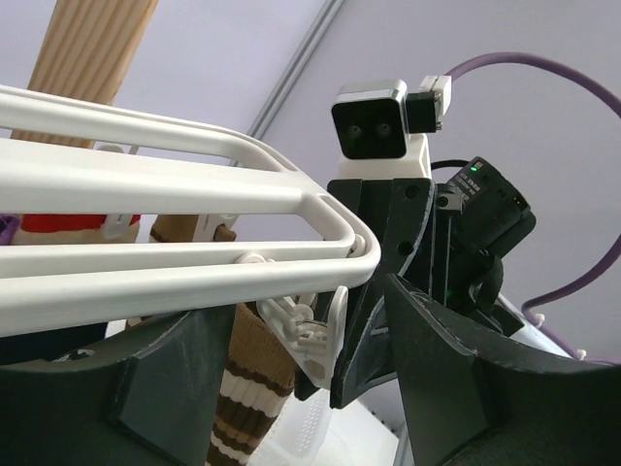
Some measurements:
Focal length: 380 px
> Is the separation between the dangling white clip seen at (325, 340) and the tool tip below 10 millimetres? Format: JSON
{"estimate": false}
